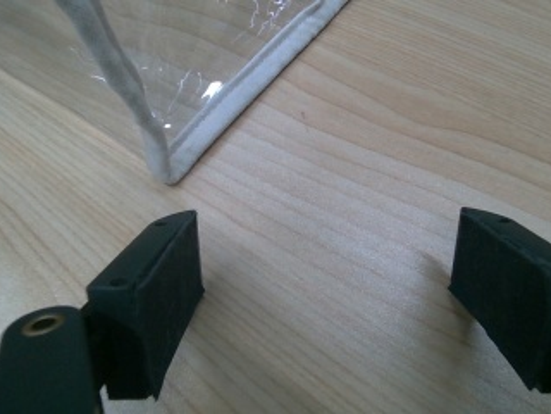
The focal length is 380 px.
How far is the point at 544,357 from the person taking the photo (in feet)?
0.199

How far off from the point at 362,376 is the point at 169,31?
0.499 feet

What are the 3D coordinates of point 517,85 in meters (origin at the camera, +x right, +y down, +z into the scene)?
(0.095, -0.048, 0.141)

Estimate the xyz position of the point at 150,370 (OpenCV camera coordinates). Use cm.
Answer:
(-2.1, 2.7, 6.3)

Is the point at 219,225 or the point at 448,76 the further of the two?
the point at 448,76

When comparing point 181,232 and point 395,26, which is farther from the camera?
point 395,26

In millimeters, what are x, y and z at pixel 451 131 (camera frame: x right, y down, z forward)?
(63, -27, 131)

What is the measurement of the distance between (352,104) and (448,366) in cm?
9.3

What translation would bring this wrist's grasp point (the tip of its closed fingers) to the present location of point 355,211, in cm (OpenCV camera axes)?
(1.0, -0.5, 0.5)

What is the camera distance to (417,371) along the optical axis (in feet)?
0.305

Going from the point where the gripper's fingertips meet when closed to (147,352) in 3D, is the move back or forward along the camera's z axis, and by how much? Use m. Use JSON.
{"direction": "back", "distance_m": 0.050}

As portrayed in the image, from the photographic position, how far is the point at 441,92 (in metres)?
0.140

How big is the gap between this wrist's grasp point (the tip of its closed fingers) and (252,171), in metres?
0.033

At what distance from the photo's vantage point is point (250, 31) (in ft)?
0.524

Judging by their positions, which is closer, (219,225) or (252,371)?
(252,371)

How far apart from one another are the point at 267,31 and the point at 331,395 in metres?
0.138

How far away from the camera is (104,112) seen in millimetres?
141

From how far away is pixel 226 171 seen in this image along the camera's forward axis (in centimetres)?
12.6

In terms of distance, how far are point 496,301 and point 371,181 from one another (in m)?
0.058

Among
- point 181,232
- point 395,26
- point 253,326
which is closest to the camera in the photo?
point 181,232

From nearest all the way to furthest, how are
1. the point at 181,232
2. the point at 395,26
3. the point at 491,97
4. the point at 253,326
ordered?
1. the point at 181,232
2. the point at 253,326
3. the point at 491,97
4. the point at 395,26

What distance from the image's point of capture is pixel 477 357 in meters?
0.094

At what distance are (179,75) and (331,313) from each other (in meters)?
0.108

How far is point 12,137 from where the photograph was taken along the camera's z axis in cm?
13.7

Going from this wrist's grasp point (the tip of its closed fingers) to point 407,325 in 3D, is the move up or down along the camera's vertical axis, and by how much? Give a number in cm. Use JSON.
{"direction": "down", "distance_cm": 2.5}

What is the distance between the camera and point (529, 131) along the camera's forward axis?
129 mm
